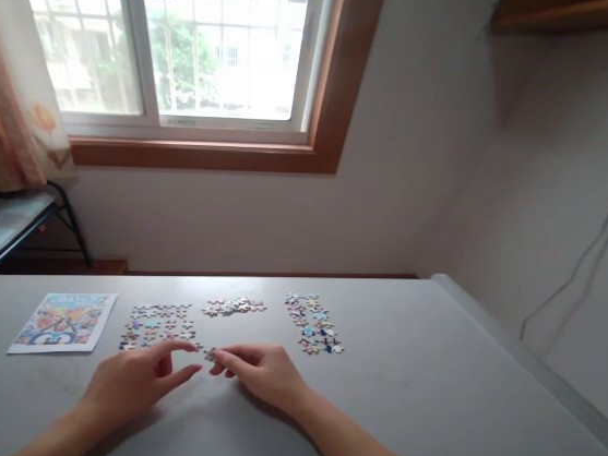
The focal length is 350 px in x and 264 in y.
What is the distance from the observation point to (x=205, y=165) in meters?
1.25

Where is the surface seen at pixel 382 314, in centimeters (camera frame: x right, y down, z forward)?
(12.3, 17.9, 53.7)

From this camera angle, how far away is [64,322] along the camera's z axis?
0.42 meters

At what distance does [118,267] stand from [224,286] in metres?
0.99

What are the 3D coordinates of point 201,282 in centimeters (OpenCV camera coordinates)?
(-17.5, 12.3, 56.6)

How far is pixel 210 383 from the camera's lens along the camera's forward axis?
0.35m

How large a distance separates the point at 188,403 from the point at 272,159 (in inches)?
43.12

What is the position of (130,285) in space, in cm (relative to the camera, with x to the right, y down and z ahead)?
(-28.3, 12.2, 52.3)

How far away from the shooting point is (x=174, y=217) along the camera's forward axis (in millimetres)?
1291

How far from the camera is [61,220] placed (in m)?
1.09

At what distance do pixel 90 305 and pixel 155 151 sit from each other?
35.06 inches

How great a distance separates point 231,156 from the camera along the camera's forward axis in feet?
4.07

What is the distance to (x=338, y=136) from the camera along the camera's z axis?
1.25m

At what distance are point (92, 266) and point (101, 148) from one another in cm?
58.3

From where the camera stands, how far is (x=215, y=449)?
270mm

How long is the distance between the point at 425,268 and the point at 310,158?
696 millimetres

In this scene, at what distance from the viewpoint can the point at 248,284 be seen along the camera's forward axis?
577 millimetres

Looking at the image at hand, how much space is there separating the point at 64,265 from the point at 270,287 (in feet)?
3.45
